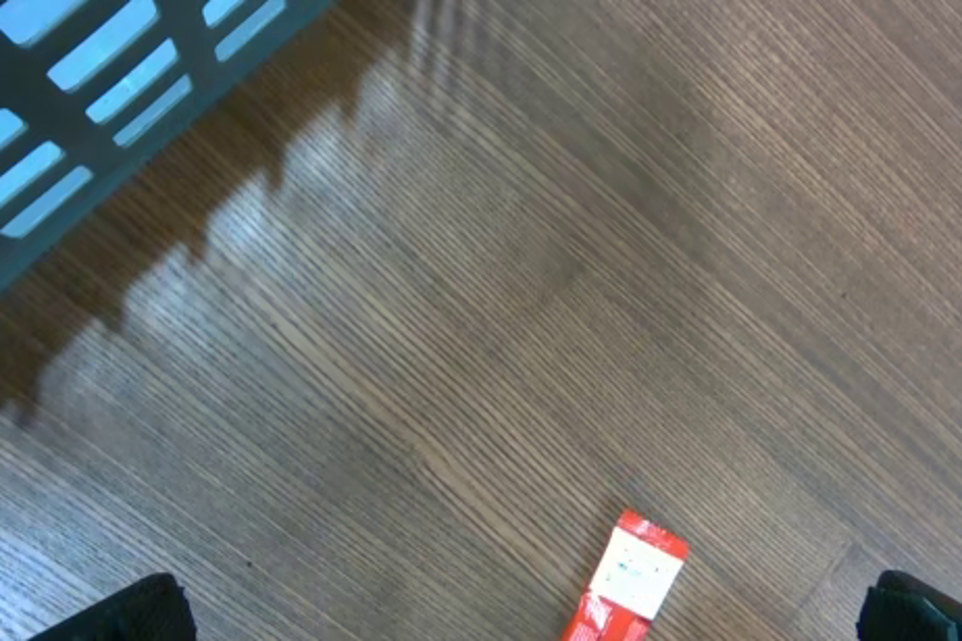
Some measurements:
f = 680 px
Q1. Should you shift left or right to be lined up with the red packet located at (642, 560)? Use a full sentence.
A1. With respect to the fingers, the red packet is located on the right.

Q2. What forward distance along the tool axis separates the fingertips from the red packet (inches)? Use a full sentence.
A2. Depth-wise, along the approach, the red packet lies in front of the fingers by 5.0 inches.

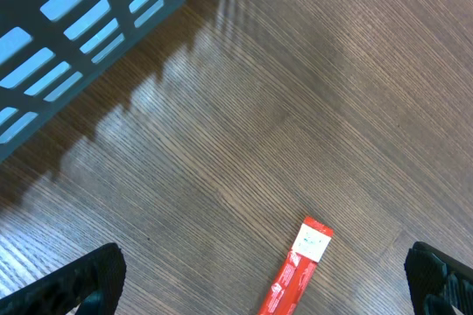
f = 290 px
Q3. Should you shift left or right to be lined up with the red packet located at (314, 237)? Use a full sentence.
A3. With respect to the fingers, the red packet is located on the right.

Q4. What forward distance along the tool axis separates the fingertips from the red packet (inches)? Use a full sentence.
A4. Depth-wise, along the approach, the red packet lies in front of the fingers by 5.0 inches.

